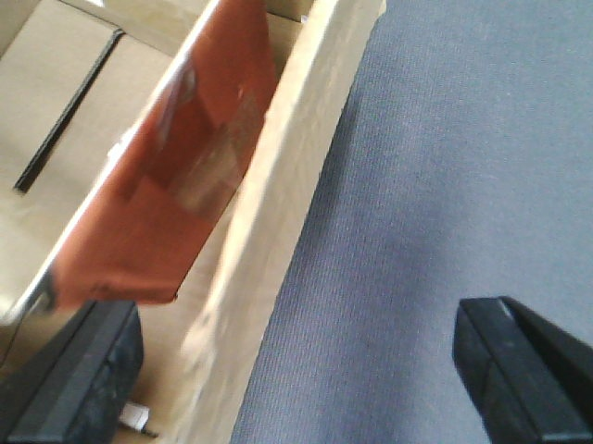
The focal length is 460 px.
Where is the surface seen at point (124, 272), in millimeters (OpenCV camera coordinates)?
(-81, 31, 218)

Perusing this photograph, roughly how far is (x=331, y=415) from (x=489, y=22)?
1.028ft

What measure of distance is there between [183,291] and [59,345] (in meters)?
0.208

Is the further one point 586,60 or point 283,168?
point 586,60

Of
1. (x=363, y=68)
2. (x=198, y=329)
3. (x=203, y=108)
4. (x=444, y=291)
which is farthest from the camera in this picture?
(x=363, y=68)

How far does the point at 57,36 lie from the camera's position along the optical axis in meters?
0.358

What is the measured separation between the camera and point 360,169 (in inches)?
13.03

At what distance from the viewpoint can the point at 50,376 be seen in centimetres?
8.2

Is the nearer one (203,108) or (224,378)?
(224,378)

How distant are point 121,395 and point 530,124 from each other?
0.330 metres

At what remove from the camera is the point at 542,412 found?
2.94 inches

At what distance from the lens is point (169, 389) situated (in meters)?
0.269

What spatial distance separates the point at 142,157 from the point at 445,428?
0.241 metres

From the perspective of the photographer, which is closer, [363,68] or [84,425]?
[84,425]

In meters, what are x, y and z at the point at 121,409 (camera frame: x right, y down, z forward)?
(-0.037, 0.043, 0.097)

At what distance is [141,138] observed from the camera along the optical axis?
6.89 inches

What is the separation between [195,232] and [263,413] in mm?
123

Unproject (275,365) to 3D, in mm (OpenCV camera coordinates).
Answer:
(-13, 103, 297)

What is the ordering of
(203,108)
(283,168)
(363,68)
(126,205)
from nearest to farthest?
(283,168)
(126,205)
(203,108)
(363,68)

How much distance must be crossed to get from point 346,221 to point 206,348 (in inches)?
8.07

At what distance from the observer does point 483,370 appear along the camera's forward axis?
0.093 meters

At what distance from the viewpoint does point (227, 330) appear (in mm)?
145

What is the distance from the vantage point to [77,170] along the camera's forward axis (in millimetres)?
326
